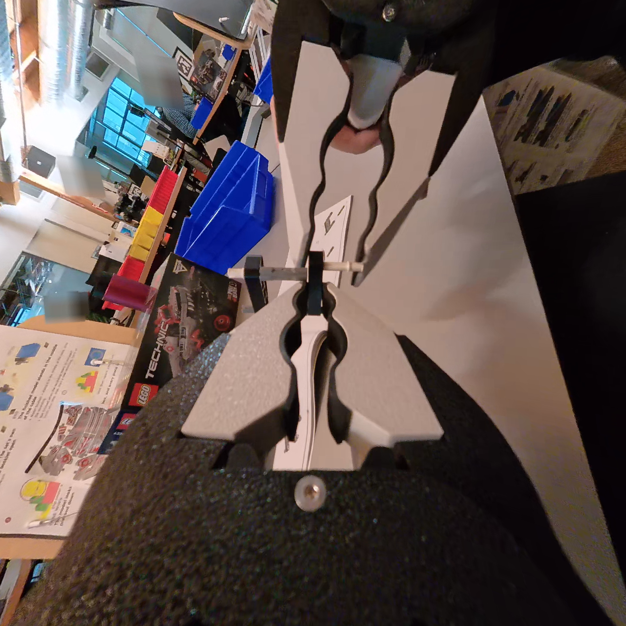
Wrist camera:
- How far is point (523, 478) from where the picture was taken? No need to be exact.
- 2 inches
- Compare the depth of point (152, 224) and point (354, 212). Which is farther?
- Point (152, 224)
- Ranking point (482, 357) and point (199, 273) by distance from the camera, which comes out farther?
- Point (199, 273)
